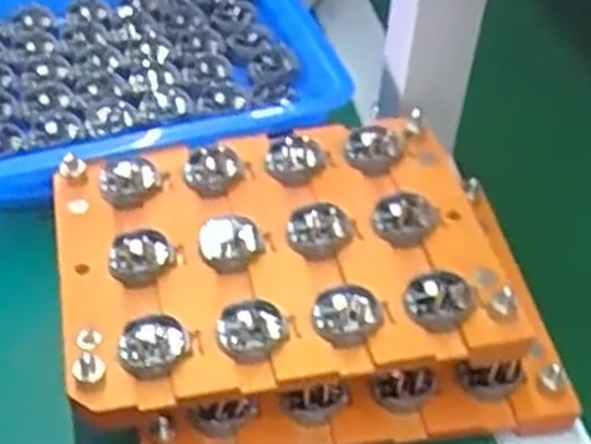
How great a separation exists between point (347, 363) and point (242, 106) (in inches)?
7.57

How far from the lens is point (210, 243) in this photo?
40.0 cm

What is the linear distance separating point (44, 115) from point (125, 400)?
0.198 m

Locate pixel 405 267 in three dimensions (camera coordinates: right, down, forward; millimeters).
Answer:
(49, 20, 394)

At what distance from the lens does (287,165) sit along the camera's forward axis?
441 mm

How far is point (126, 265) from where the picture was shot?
0.388 meters

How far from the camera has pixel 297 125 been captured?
459mm

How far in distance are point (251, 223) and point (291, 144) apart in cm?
5.6

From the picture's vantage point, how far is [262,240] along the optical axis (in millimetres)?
402

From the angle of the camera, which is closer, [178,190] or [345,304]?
[345,304]

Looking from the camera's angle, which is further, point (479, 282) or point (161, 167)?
point (161, 167)

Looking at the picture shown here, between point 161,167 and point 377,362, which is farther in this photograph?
point 161,167

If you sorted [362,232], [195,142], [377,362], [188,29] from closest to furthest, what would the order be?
[377,362] < [362,232] < [195,142] < [188,29]

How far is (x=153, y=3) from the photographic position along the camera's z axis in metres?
0.572

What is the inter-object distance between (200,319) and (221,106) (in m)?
0.164

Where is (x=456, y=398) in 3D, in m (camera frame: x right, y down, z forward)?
(0.071, 0.078, 0.390)

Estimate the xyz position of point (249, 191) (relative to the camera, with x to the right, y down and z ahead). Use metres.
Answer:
(-0.022, -0.014, 0.428)

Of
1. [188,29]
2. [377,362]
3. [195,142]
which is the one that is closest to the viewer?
[377,362]

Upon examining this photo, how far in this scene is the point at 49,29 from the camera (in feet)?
1.839

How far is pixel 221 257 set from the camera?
39.5 cm

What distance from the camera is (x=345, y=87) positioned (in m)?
0.486

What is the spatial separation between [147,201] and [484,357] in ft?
0.560

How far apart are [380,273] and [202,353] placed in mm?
88
